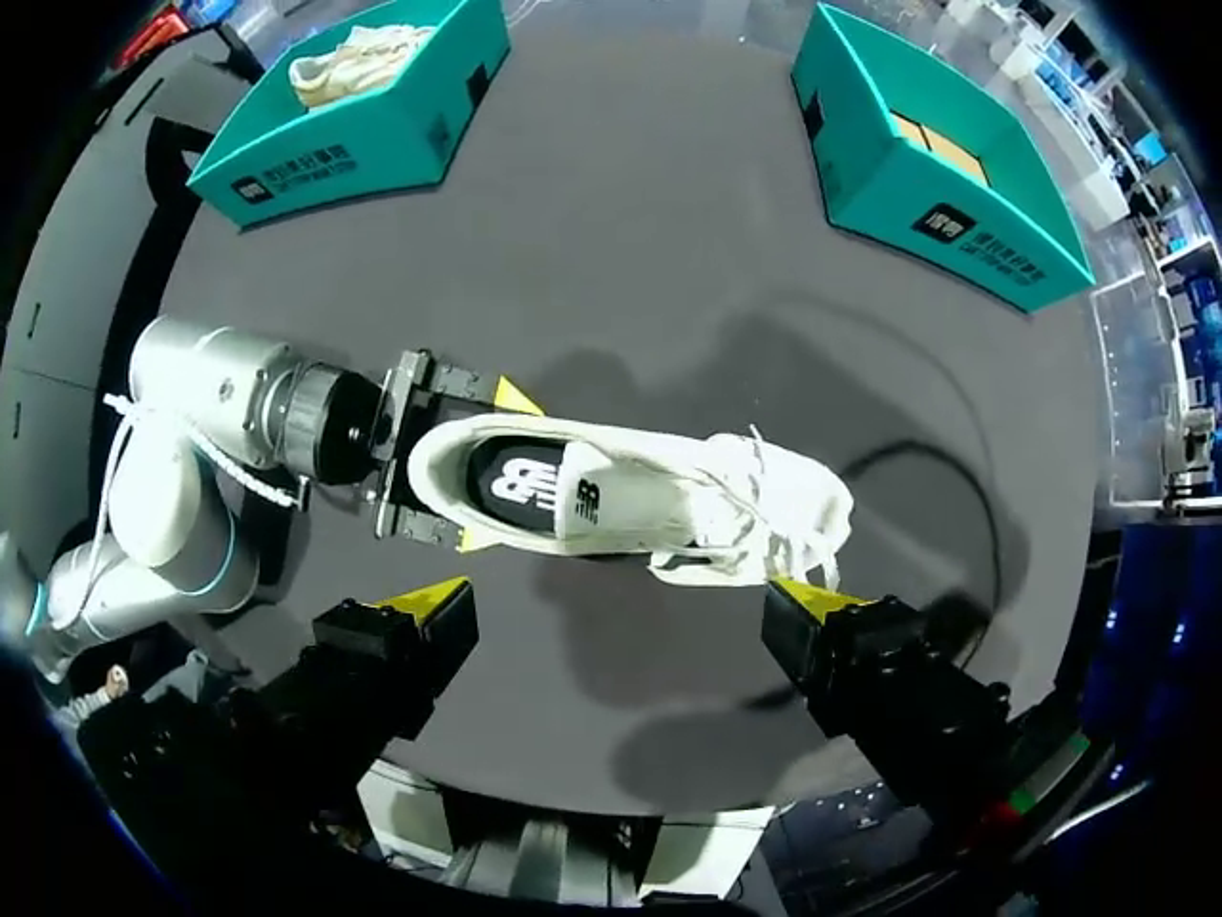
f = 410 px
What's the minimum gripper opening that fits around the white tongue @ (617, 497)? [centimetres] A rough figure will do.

Approximately 4 centimetres.

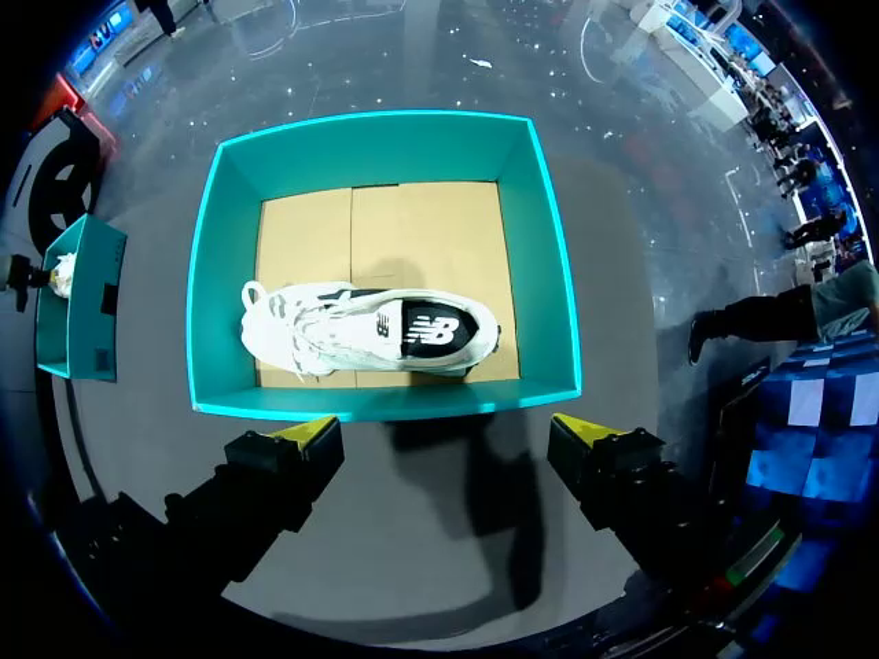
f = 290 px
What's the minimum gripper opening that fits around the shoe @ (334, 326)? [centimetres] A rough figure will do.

Approximately 7 centimetres.

